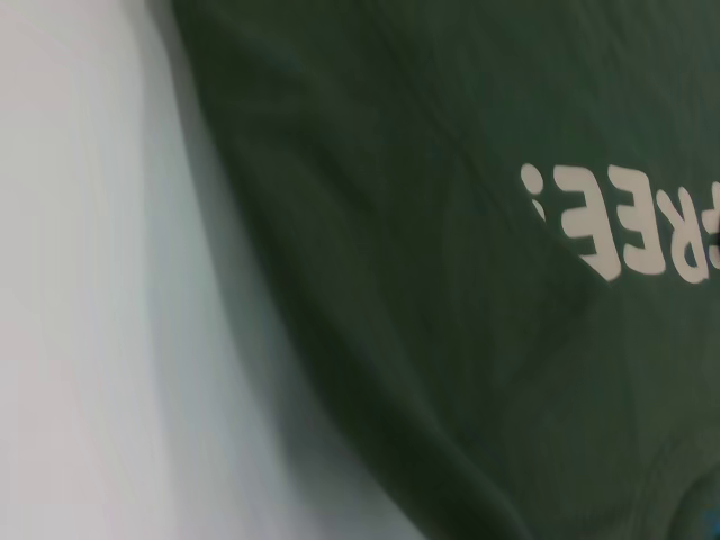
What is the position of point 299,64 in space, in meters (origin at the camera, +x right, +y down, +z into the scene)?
(-0.017, -0.069, 0.225)

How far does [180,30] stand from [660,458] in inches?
9.88

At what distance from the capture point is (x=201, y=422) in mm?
187

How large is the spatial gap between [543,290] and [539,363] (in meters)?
0.031

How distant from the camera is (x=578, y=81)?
0.328 m

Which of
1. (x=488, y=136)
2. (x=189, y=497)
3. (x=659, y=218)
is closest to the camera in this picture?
(x=189, y=497)

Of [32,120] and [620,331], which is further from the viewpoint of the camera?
[620,331]

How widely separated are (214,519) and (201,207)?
8.8 centimetres

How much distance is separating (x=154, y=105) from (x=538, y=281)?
0.159 m

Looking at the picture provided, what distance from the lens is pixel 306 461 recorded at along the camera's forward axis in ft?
0.664

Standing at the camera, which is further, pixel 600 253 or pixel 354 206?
pixel 600 253

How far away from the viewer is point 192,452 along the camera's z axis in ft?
0.604

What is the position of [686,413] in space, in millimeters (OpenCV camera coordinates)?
(150, 62, 311)

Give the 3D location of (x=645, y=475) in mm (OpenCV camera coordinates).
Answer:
(120, 82, 283)

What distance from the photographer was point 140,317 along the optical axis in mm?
185

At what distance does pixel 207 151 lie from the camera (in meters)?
0.209

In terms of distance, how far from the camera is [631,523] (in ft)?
0.890

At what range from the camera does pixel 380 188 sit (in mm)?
236

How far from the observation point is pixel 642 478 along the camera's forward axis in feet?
0.924

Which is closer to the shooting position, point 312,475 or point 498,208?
point 312,475

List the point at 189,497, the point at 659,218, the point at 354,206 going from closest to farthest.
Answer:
1. the point at 189,497
2. the point at 354,206
3. the point at 659,218

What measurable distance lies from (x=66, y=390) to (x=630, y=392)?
0.223 m

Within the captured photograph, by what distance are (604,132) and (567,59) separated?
0.039 metres
